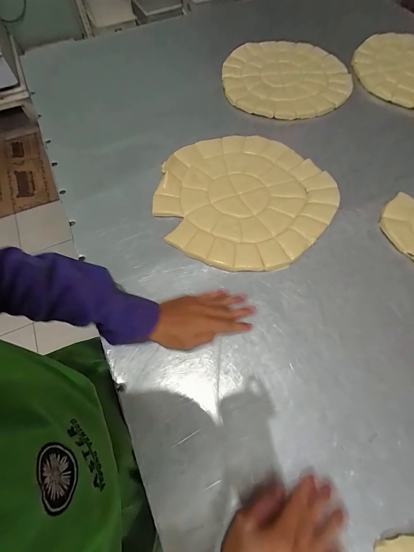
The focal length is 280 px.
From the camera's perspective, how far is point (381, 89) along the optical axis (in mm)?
615

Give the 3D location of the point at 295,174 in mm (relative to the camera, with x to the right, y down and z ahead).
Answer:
(170, -194, 527)

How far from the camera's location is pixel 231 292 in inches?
17.15

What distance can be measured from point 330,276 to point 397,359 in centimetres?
14.7

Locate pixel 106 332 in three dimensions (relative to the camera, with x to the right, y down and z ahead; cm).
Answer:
(-13.5, 7.7, 37.0)

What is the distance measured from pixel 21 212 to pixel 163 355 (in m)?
1.719

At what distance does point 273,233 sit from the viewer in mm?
469

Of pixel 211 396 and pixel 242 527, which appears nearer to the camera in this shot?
pixel 242 527

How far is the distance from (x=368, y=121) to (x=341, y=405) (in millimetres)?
550

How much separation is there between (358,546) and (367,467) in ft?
0.254

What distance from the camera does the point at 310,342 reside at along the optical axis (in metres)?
0.401

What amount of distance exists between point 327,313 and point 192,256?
23.0 centimetres

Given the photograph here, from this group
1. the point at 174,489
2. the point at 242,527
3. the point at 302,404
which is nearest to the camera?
the point at 242,527

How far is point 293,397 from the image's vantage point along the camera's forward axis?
369 millimetres

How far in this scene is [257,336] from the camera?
40.6cm

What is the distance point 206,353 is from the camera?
0.398 meters

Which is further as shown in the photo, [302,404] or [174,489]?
[302,404]

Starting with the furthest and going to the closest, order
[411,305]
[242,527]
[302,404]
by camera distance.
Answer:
[411,305] → [302,404] → [242,527]

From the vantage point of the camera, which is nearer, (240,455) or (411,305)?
(240,455)

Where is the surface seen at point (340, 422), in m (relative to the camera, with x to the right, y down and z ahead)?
(0.171, 0.189, 0.355)

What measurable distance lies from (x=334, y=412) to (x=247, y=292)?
0.199m

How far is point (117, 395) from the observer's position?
0.380 metres

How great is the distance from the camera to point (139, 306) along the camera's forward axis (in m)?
0.374
